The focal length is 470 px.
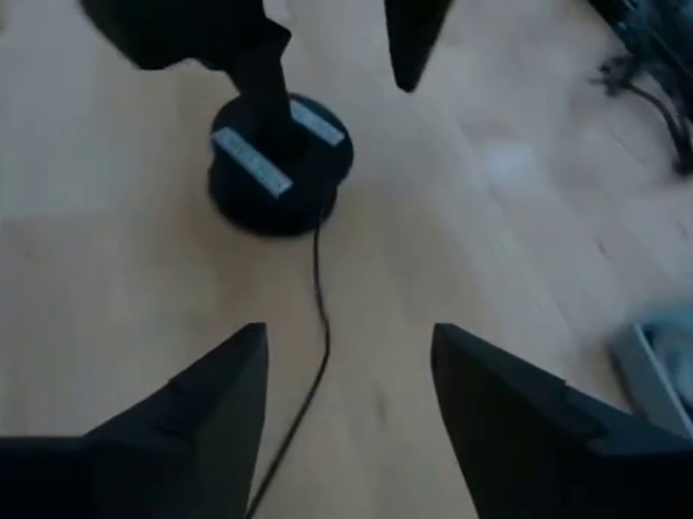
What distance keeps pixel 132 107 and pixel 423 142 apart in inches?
6.68

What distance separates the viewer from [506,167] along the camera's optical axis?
0.302 metres

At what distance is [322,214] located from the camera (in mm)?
238

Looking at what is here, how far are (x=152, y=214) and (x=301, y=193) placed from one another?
0.236ft

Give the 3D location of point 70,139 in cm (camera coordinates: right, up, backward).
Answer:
(-13.9, 6.1, -22.5)

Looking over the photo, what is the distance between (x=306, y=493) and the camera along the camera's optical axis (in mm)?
175

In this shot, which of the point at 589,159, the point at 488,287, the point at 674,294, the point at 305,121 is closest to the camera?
the point at 305,121

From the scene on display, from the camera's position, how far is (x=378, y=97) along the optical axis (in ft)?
0.997

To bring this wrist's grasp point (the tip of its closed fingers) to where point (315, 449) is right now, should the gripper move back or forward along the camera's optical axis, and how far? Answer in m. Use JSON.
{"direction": "forward", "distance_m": 0.075}

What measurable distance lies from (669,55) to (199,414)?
474mm

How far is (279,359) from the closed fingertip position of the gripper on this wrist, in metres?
0.097

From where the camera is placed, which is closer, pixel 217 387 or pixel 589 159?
pixel 217 387

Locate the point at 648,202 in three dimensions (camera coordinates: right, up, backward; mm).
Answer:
(196, 37, -323)

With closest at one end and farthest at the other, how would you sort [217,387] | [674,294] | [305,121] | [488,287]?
[217,387] < [305,121] < [488,287] < [674,294]

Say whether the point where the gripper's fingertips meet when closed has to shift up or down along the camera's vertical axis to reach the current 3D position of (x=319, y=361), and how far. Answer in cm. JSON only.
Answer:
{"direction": "down", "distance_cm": 2.5}

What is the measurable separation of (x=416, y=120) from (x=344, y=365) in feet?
0.561

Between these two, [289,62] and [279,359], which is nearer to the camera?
[279,359]

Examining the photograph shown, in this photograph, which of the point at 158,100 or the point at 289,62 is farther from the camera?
the point at 289,62

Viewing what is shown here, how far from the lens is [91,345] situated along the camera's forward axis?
179mm

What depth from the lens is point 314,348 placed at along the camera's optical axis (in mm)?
206

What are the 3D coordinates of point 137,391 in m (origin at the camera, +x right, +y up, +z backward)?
(-0.081, -0.051, -0.175)

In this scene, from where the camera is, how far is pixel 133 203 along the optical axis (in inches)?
8.50

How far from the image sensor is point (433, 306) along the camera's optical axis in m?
0.234

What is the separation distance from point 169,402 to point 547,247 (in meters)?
0.255

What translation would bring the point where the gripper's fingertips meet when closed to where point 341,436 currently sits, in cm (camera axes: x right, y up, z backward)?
(-0.4, -5.2, -8.0)

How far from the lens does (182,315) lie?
0.196 meters

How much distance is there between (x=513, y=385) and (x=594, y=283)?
0.738 feet
